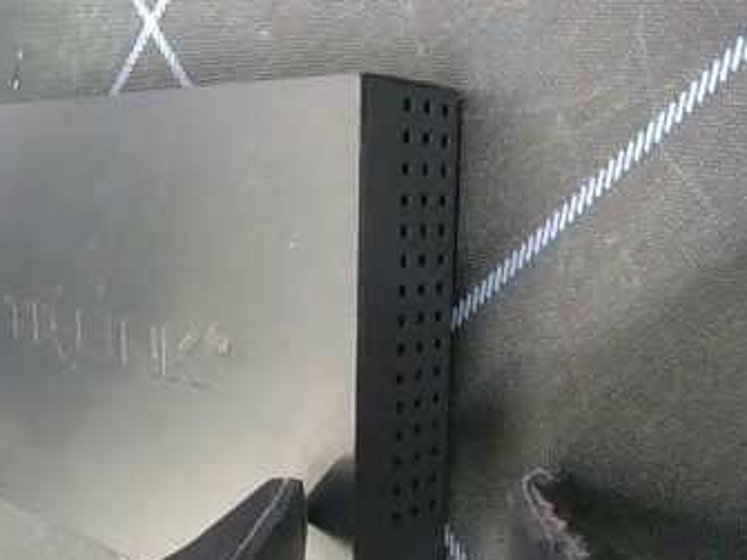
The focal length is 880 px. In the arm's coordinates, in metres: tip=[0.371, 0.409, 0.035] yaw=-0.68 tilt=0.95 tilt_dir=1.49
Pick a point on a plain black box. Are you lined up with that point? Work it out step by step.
Plain black box: pixel (195, 286)
Spot straight below the gripper: (401, 496)
Gap right in the picture ≈ -0.041 m
Gap up in the picture ≈ 0.035 m
Picture right, in the arm's axes = (cos(yaw), sin(yaw)) = (cos(-0.68), sin(-0.68)) = (0.778, -0.629)
Picture up, in the arm's axes = (-sin(yaw), cos(yaw)) = (0.629, 0.778)
Move = gap right × picture right + gap up × picture up = -0.041 × (0.778, -0.629) + 0.035 × (0.629, 0.778) = (-0.010, 0.053) m
New position = tip + move = (0.371, 0.409) + (-0.010, 0.053) = (0.361, 0.462) m
Length of the move = √((-0.010)² + 0.053²) = 0.054 m
Lined up (within 0.02 m)? 0.054 ≥ 0.02, so no
